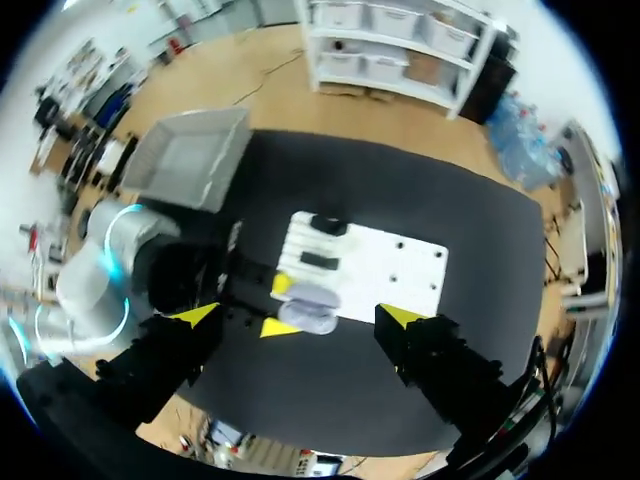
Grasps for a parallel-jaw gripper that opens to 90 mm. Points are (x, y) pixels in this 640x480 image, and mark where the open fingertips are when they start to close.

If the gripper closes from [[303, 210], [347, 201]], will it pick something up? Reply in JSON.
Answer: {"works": false, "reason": "misses"}

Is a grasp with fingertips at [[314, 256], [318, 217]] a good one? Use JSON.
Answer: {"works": false, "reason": "blocked"}

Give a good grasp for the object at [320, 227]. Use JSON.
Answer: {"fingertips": [[325, 241], [331, 216]]}

